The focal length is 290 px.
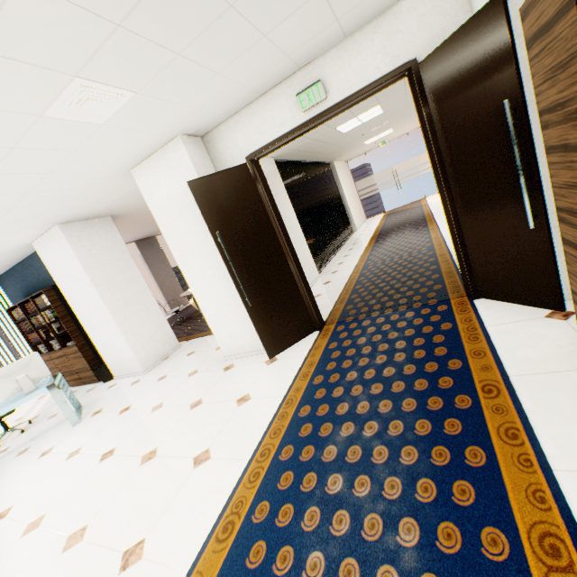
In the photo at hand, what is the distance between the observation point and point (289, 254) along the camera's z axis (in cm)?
392

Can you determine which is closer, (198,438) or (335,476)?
(335,476)

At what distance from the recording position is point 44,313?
6027 millimetres

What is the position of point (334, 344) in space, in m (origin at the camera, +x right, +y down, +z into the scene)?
(0.57, 0.69, 3.55)

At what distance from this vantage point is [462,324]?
2898 mm

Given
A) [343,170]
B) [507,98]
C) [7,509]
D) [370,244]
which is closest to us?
[507,98]

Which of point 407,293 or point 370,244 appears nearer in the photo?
point 407,293

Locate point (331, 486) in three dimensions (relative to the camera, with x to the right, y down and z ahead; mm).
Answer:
(270, 1248, 1819)

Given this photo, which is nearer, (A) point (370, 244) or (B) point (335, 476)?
(B) point (335, 476)

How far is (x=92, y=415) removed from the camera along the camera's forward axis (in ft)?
15.0

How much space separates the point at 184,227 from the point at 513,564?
407cm

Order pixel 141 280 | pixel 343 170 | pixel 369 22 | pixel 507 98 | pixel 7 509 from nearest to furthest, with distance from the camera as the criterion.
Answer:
pixel 507 98 → pixel 369 22 → pixel 7 509 → pixel 141 280 → pixel 343 170

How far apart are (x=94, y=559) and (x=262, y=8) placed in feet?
13.2

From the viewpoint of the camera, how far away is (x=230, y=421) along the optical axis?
9.61 ft

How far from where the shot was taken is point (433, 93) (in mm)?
2678

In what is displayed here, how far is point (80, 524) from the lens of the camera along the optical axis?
2.40 m

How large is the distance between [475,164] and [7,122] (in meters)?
3.73

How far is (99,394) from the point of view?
543cm

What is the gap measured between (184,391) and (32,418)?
4058 millimetres

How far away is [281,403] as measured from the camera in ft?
9.36

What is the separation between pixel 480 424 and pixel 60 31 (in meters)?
3.32

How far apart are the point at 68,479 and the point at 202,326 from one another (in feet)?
13.9

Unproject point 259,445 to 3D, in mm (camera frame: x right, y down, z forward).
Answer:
(-246, 1320, 2420)
